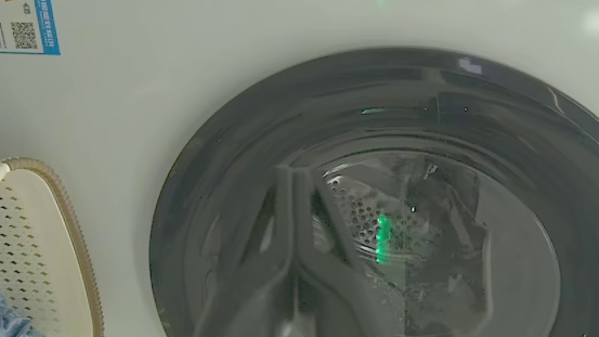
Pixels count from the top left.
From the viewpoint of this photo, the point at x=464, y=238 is 476 mm away.
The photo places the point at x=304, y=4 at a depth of 385 mm.
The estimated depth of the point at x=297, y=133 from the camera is 418 mm.
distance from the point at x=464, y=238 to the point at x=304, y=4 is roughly 244 mm
